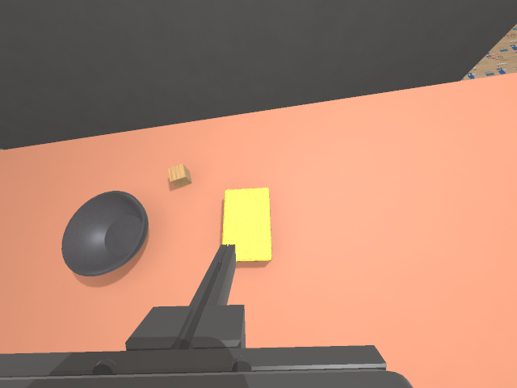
Specify the displacement of the fingertips to the cube at [179, 175], resolved along the gripper's left-right, up-down and forward-back axes. -> Move 10 cm to the left, 5 cm up and 16 cm forward.
Straight-line distance, gripper fingertips to the bowl at [104, 234]? -> Roughly 26 cm.
Sideways move to line up with the point at [184, 137], please. -> Should be 11 cm to the left.
Could you work out how far sideways the hand must move to line up with the point at [427, 225]? -> Something like 25 cm to the right.
Tell me the along-axis distance from the gripper's tips to the sponge at [248, 223]. -> 12 cm forward.
Still short of the point at [431, 216] after the jaws advance 7 cm straight ahead? Answer yes or no. -> Yes.
